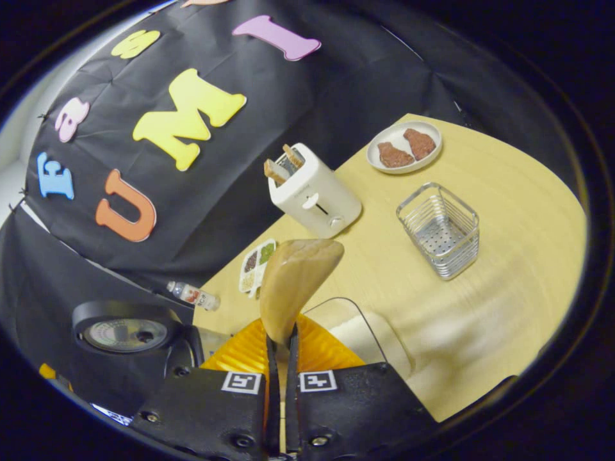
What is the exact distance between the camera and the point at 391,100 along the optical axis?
1.882 feet

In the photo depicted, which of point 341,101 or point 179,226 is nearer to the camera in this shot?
point 341,101

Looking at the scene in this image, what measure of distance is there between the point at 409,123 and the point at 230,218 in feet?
2.304

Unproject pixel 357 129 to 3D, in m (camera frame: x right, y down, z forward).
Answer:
(0.192, -0.405, 0.636)

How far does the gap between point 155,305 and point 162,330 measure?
0.076m

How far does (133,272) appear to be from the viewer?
2.380 ft

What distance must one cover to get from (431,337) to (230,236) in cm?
75.9

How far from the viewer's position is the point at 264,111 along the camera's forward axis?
0.552 m

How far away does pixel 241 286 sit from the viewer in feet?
1.888

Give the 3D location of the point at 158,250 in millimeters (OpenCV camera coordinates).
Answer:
(-641, 99, 721)

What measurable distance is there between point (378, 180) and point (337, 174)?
164 mm

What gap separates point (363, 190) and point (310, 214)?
174mm

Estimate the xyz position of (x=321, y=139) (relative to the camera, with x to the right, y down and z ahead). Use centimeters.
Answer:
(5.9, -35.1, 64.0)

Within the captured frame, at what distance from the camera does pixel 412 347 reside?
0.212 metres

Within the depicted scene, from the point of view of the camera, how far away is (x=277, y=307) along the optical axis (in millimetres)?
95

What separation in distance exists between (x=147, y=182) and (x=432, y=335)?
3.066ft

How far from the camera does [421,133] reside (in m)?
0.395

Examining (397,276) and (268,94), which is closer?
(397,276)

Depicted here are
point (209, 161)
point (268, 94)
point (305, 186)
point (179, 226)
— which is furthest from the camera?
point (179, 226)

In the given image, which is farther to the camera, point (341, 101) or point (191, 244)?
point (191, 244)

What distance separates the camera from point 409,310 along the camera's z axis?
25.3cm

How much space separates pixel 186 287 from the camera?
0.536 metres

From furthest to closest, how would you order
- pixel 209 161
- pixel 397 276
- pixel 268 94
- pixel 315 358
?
pixel 209 161 > pixel 268 94 > pixel 397 276 > pixel 315 358
